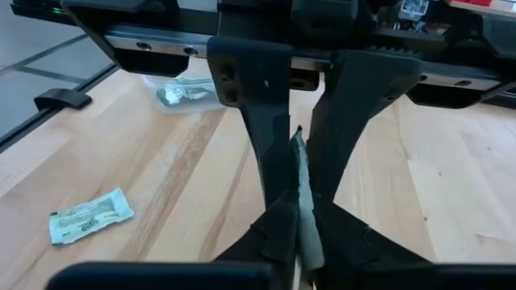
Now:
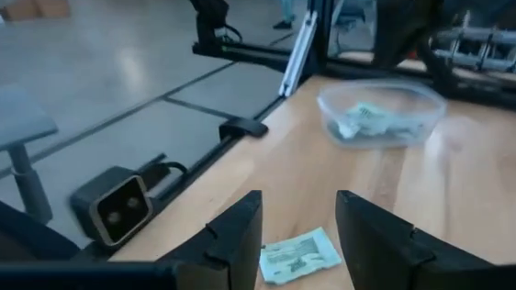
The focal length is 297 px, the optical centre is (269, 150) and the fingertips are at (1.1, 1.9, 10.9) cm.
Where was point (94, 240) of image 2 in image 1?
out of view
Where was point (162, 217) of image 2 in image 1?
out of view
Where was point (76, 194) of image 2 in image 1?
out of view
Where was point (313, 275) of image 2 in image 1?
[104, 230]
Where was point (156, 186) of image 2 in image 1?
out of view
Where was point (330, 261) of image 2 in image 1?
[123, 215]
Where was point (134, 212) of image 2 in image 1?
out of view
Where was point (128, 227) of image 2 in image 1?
out of view
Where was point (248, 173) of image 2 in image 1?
[59, 146]
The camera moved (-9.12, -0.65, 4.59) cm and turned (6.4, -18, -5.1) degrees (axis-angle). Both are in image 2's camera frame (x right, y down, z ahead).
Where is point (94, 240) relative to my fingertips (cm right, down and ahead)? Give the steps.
Same point in image 1: out of view, so can't triangulate
Depth by eye: about 22.2 cm
Right of the camera: about -13.3 cm
Down from the camera: about 6.8 cm
From the fingertips = (right, down, depth) - fingertips = (-13.3, 6.8, 22.2) - (1.1, 1.9, 10.9) = (-14.4, 4.9, 11.3) cm
Is that point where the fingertips would close? no
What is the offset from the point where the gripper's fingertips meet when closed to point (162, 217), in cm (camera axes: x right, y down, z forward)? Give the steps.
Same point in image 1: out of view, so can't triangulate
Depth by eye: about 25.6 cm
Right of the camera = (x - centre x) * depth / focal length = (162 - 269) * 25.6 / 297 = -9.2 cm
Down from the camera = (y - centre y) * depth / focal length = (217 - 150) * 25.6 / 297 = 5.8 cm
From the fingertips = (right, down, depth) - fingertips = (-9.2, 5.8, 25.6) - (1.1, 1.9, 10.9) = (-10.3, 3.9, 14.7) cm
Is that point where the fingertips would close? no
